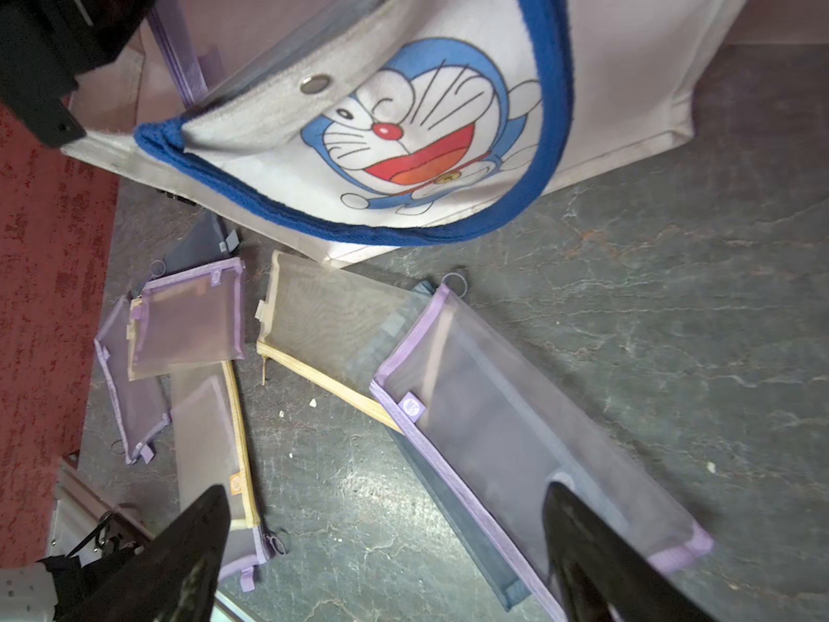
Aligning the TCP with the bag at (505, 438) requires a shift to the right.
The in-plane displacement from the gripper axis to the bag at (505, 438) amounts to 10.2 cm to the right and 12.9 cm down.
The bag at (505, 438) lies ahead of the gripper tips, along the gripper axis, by 15.2 cm.
